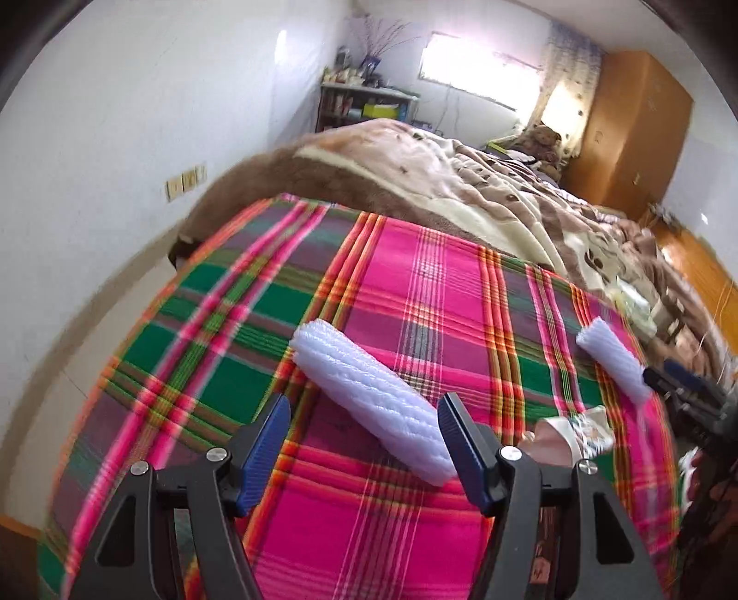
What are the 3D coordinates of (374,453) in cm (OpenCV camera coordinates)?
(0.5, 6.9, 14.1)

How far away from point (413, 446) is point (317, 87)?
2.32m

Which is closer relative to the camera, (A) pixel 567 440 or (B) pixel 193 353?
(A) pixel 567 440

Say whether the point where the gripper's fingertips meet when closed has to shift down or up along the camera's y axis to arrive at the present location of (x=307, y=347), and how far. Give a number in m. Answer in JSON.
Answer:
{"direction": "up", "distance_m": 0.023}

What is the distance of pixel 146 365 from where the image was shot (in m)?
0.14

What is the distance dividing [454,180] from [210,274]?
2.220 ft

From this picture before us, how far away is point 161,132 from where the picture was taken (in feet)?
2.17

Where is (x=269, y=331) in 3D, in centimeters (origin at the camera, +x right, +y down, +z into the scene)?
(-6.4, 0.5, 18.0)

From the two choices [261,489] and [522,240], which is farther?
[522,240]

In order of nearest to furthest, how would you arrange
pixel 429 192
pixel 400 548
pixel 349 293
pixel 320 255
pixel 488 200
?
pixel 400 548 < pixel 349 293 < pixel 320 255 < pixel 429 192 < pixel 488 200

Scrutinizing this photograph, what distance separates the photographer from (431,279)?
248 mm

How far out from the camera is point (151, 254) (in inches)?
34.34

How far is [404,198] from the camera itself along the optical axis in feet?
1.49

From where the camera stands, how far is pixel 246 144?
118.3cm

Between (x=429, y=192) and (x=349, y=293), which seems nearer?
(x=349, y=293)

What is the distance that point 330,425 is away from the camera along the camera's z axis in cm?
14.8

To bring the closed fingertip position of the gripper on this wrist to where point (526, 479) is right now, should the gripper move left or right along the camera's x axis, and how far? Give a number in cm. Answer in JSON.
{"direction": "right", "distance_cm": 4.5}

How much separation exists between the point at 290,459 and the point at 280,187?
0.42m

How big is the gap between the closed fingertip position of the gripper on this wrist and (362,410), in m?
0.007

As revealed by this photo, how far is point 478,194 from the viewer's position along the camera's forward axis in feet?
2.02

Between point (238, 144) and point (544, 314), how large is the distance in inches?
59.49

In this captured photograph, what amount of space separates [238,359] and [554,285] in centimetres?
34.3

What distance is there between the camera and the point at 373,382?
0.449ft

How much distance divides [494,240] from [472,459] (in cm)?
49.2

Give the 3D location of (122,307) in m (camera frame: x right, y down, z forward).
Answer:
(-0.876, -0.061, 0.740)

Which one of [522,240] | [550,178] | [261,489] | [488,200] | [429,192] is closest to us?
[261,489]

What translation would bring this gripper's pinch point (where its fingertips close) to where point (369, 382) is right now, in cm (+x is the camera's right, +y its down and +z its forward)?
(0.2, -0.6, 0.6)
